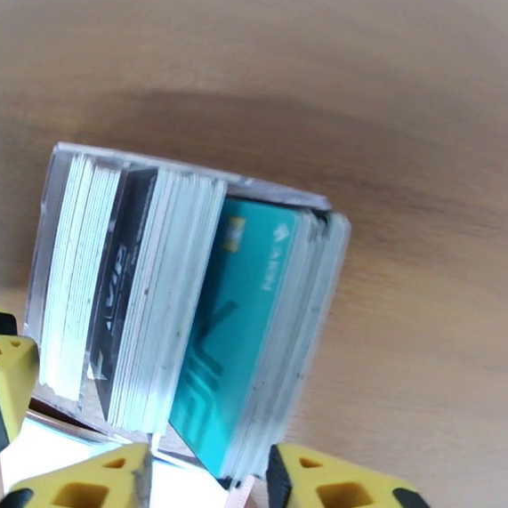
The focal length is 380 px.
<question>Going by the picture, should the black credit card at x=120, y=257 be shifted left or right to make it less off-centre?</question>
<answer>Right.</answer>
<question>Once the image is turned upside down by a half-turn rotation, is the black credit card at x=120, y=257 on the left or right of the teal credit card at x=256, y=232?</question>
<answer>Right.</answer>
